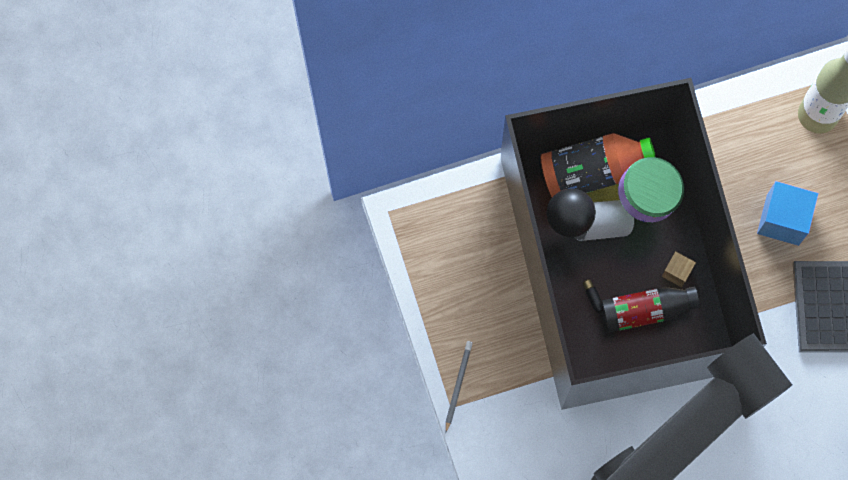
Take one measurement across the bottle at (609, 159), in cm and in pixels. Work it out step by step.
Physical size ≈ 15.4 cm
Edge pixels: (545, 179), (652, 147)
Size in the image = √((652 - 545)² + (179 - 147)²) = 112 px
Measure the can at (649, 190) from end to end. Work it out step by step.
Physical size ≈ 9.0 cm
Edge pixels: (628, 212), (673, 167)
Size in the image = √((673 - 628)² + (212 - 167)²) = 64 px
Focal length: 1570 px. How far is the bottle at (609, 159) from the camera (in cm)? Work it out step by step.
Depth = focal length · physical size / size in the image = 1570 · 15.4 / 112 = 215.9 cm
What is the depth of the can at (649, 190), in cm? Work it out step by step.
Depth = focal length · physical size / size in the image = 1570 · 9.0 / 64 = 220.8 cm
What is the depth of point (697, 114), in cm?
212.4
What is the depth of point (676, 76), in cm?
299.4
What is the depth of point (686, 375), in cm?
213.1
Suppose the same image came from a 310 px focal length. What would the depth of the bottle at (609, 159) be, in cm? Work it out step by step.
Depth = focal length · physical size / size in the image = 310 · 15.4 / 112 = 42.6 cm
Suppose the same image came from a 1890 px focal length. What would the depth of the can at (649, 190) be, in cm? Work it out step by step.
Depth = focal length · physical size / size in the image = 1890 · 9.0 / 64 = 265.8 cm
